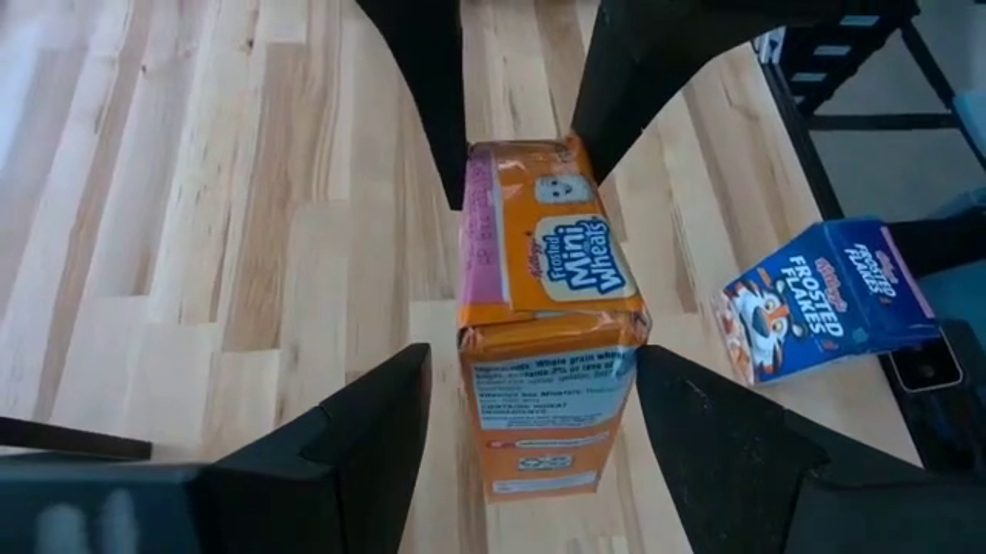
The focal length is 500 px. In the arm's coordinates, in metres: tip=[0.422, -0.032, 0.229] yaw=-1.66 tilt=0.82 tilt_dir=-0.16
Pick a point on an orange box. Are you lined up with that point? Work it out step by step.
Orange box: pixel (552, 313)
Going straight down, the gripper lands at: (542, 368)
Offset right in the picture: about 0.000 m
Offset up in the picture: about 0.008 m
Picture right, in the arm's axes = (cos(yaw), sin(yaw)) = (cos(-1.66), sin(-1.66)) = (-0.089, -0.996)
Picture up, in the arm's axes = (-sin(yaw), cos(yaw)) = (0.996, -0.089)
Move = offset right * picture right + offset up * picture up = 0.000 * (-0.089, -0.996) + 0.008 * (0.996, -0.089) = (0.008, -0.001) m
New position = tip + move = (0.422, -0.032) + (0.008, -0.001) = (0.430, -0.033) m
Length of the move = sqrt(0.008^2 + (-0.001)^2) = 0.008 m
Lined up (within 0.02 m)? 0.008 < 0.02, so yes
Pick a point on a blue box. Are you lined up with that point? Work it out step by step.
Blue box: pixel (826, 305)
Going straight down, the gripper lands at: (542, 368)
Offset right in the picture: about 0.189 m
Offset up in the picture: about 0.083 m
Picture right, in the arm's axes = (cos(yaw), sin(yaw)) = (cos(-1.66), sin(-1.66)) = (-0.089, -0.996)
Picture up, in the arm's axes = (-sin(yaw), cos(yaw)) = (0.996, -0.089)
Move = offset right * picture right + offset up * picture up = 0.189 * (-0.089, -0.996) + 0.083 * (0.996, -0.089) = (0.066, -0.196) m
New position = tip + move = (0.422, -0.032) + (0.066, -0.196) = (0.488, -0.228) m
Length of the move = sqrt(0.066^2 + (-0.196)^2) = 0.207 m
Lined up (within 0.02 m)? 0.207 >= 0.02, so no
